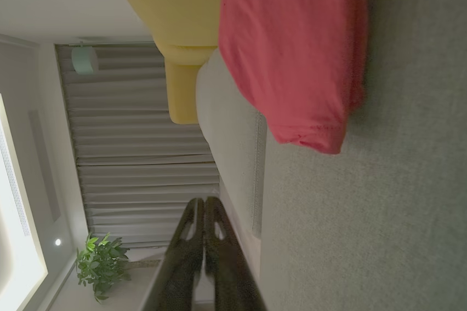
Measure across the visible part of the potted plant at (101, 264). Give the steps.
Physical size ≈ 67.5 cm
Edges: (79, 283), (123, 247)
Apparent size = √((123 − 79)² + (283 − 247)²) = 57 px
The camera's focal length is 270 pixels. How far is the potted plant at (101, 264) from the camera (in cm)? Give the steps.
Distance from the camera = focal length × physical size ÷ apparent size = 270 × 67.5 ÷ 57 = 319.7 cm
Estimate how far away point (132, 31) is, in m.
2.58
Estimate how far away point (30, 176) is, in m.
3.16
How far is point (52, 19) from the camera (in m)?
2.02
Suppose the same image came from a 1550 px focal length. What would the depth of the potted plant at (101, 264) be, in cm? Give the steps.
Distance from the camera = focal length × physical size ÷ apparent size = 1550 × 67.5 ÷ 57 = 1835.5 cm
